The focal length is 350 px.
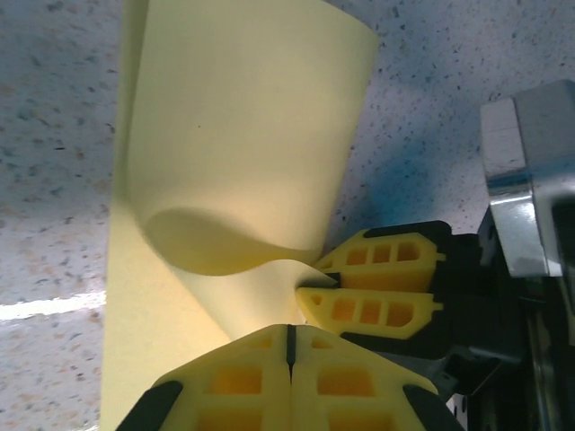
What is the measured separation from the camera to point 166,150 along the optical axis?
120 millimetres

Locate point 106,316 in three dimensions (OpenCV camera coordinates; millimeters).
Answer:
(-66, 37, 127)

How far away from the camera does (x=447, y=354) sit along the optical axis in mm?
114

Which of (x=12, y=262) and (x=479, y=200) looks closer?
(x=12, y=262)

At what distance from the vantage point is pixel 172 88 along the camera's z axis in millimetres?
115

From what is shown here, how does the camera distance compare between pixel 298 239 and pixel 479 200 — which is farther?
pixel 479 200

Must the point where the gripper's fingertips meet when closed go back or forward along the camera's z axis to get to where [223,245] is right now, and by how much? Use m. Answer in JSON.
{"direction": "forward", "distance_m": 0.051}

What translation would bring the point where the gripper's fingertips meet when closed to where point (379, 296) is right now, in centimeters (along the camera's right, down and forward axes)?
(3.5, -0.2, 4.6)

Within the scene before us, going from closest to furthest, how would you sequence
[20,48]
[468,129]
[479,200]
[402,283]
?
[20,48]
[402,283]
[468,129]
[479,200]

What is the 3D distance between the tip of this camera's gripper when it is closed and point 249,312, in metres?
0.063

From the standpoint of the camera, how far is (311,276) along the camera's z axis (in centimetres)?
16.2

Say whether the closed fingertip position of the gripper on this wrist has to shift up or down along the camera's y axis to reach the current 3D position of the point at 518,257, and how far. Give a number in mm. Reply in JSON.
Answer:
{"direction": "up", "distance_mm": 23}

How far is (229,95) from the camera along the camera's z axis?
126 millimetres

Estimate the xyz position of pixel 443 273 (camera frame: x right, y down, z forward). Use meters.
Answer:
(0.061, 0.023, 0.137)

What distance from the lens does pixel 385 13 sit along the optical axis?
0.498 ft

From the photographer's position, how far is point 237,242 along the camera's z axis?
147 mm

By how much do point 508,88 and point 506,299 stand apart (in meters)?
0.164

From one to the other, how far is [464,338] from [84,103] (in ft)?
0.461

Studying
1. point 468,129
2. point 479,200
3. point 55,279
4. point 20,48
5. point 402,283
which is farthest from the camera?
point 479,200

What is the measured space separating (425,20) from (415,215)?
0.104 metres

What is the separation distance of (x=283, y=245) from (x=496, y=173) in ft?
0.312

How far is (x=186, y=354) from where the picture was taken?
0.151 meters

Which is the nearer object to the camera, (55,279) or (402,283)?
(55,279)

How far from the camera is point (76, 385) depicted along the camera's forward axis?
129 mm

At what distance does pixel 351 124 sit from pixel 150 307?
116 millimetres

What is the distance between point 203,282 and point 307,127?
0.077 m

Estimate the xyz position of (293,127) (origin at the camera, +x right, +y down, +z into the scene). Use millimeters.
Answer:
(2, -36, 144)
